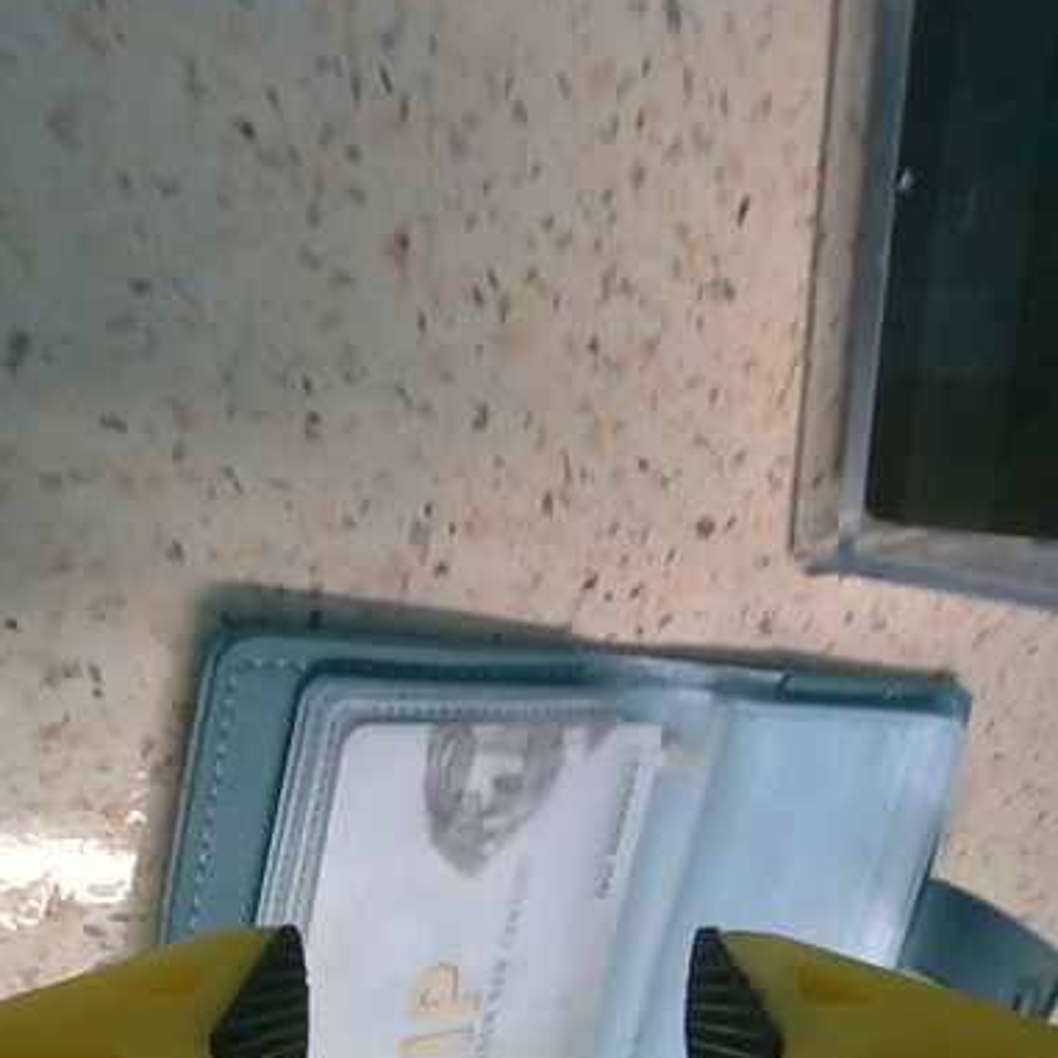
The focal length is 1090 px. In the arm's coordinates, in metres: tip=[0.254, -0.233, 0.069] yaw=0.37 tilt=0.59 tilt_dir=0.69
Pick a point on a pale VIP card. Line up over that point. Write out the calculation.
Pale VIP card: pixel (456, 951)
Where the gripper would land: (284, 764)
Gap right in the image ≈ 0.023 m
Gap up in the image ≈ -0.034 m
Image right, in the arm's axes = (cos(yaw), sin(yaw)) = (cos(0.37), sin(0.37)) = (0.932, 0.362)
Image up, in the arm's axes = (-sin(yaw), cos(yaw)) = (-0.362, 0.932)
Move = gap right × image right + gap up × image up = 0.023 × (0.932, 0.362) + (-0.034) × (-0.362, 0.932) = (0.034, -0.023) m
Target = tip + move = (0.254, -0.233) + (0.034, -0.023) = (0.288, -0.256) m
Distance to move = √(0.034² + (-0.023)²) = 0.041 m
Lined up to begin with (within 0.02 m)? 0.041 ≥ 0.02, so no
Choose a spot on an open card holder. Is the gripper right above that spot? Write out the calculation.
Open card holder: pixel (229, 756)
Where the gripper would land: (284, 764)
Gap right in the image ≈ -0.006 m
Gap up in the image ≈ 0.001 m
Image right, in the arm's axes = (cos(yaw), sin(yaw)) = (cos(0.37), sin(0.37)) = (0.932, 0.362)
Image up, in the arm's axes = (-sin(yaw), cos(yaw)) = (-0.362, 0.932)
Move = gap right × image right + gap up × image up = -0.006 × (0.932, 0.362) + 0.001 × (-0.362, 0.932) = (-0.006, -0.001) m
Target = tip + move = (0.254, -0.233) + (-0.006, -0.001) = (0.248, -0.234) m
Distance to move = √((-0.006)² + (-0.001)²) = 0.006 m
Lined up (within 0.02 m)? 0.006 < 0.02, so yes
